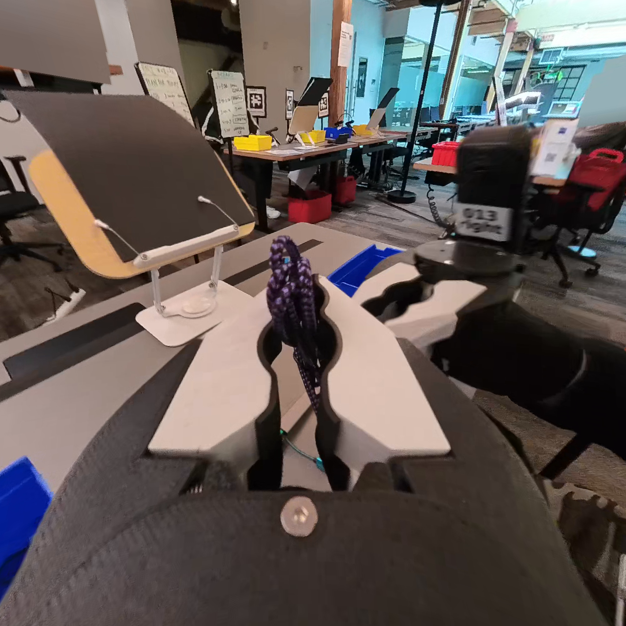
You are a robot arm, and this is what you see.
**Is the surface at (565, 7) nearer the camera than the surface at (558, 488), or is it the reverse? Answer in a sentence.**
Between the surface at (565, 7) and the surface at (558, 488), the lens is nearest to the surface at (558, 488).

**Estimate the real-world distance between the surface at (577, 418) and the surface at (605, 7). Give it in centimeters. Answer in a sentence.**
The surface at (577, 418) and the surface at (605, 7) are 773.9 cm apart.

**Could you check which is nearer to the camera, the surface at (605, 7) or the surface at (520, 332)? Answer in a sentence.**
Comparing how far the surface at (605, 7) and the surface at (520, 332) are from the camera, the nearer is the surface at (520, 332).

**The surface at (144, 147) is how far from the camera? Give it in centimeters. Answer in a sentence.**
The range from the camera to the surface at (144, 147) is 56.4 cm.

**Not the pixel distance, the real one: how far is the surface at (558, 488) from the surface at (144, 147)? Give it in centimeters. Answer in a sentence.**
In the real scene, the surface at (558, 488) and the surface at (144, 147) are separated by 89.1 cm, point to point.

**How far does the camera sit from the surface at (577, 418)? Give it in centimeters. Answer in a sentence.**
The distance from the camera to the surface at (577, 418) is 27.4 cm.

